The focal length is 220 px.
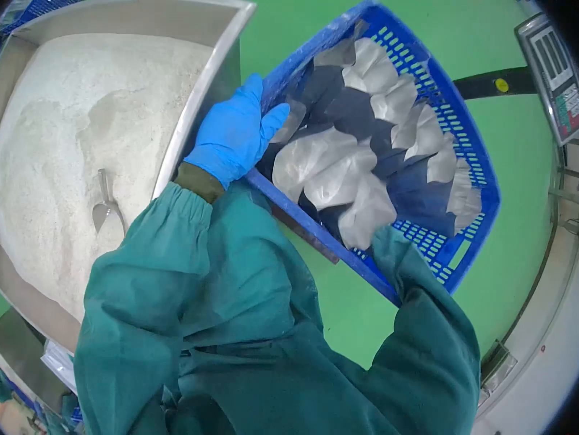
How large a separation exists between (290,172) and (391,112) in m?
0.32

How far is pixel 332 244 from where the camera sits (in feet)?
1.03

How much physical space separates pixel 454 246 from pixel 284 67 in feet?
1.93

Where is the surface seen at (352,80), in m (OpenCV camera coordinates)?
(0.165, -0.344, 0.469)

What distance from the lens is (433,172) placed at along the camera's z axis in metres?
0.54

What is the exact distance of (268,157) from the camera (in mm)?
353

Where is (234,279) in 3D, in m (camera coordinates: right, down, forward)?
(-0.070, 0.080, 0.272)

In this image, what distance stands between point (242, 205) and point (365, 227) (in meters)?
0.29

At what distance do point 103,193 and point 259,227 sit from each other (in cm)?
37.8

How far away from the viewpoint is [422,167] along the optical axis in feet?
1.40

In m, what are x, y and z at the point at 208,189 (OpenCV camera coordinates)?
(-0.080, -0.028, 0.210)

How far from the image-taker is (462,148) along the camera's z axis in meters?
0.42

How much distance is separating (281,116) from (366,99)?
8.22 inches

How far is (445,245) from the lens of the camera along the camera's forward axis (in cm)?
50.4

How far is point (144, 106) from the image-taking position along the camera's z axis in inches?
11.85

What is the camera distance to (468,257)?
0.43m

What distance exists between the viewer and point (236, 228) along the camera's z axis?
267mm
